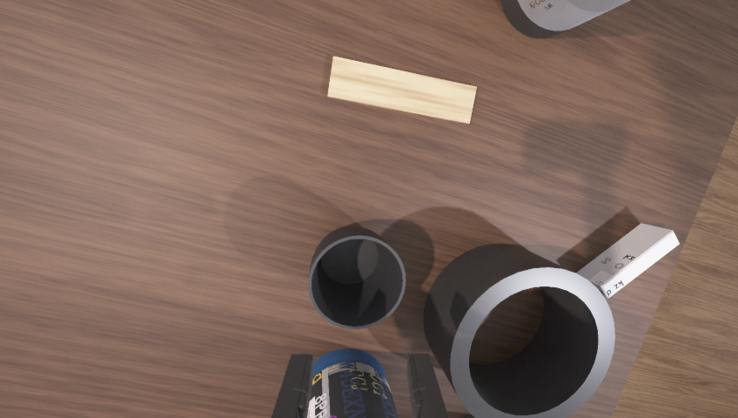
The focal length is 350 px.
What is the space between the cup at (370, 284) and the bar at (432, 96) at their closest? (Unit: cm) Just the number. 6.9
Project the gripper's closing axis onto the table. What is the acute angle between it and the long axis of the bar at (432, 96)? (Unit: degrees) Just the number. 9
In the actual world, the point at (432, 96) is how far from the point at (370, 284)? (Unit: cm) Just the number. 11.7
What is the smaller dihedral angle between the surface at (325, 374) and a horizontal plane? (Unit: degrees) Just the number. 90
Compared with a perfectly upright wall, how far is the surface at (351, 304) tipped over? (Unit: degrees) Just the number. 6
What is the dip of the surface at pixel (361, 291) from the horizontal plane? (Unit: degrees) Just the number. 77
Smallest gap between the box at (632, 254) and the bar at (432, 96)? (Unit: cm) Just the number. 12.9
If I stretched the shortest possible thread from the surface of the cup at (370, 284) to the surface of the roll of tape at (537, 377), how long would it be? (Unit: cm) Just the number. 3.4
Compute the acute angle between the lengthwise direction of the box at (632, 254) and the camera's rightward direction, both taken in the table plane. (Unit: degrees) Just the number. 36
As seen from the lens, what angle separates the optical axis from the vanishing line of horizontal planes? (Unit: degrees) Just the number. 77
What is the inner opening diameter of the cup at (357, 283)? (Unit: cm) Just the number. 4.5
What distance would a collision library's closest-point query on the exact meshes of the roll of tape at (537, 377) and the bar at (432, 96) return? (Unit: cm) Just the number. 7.8
